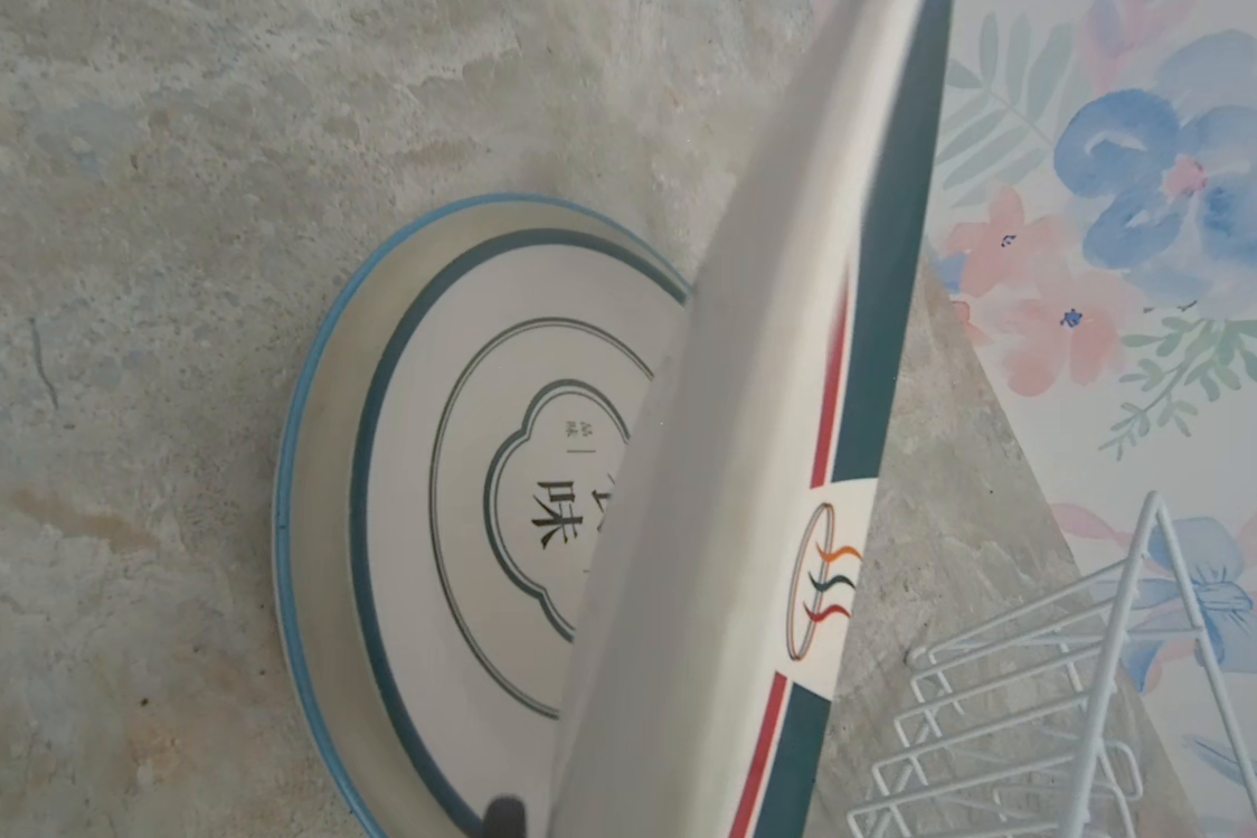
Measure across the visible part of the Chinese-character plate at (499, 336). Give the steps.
Real size ≈ 17.2 cm
Edges: (365, 827), (531, 198)
Size in pixels = sqrt((531 - 365)^2 + (827 - 198)^2) = 651 px
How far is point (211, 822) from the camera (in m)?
0.17
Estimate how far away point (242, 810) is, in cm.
16.9
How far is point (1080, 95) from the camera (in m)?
0.45
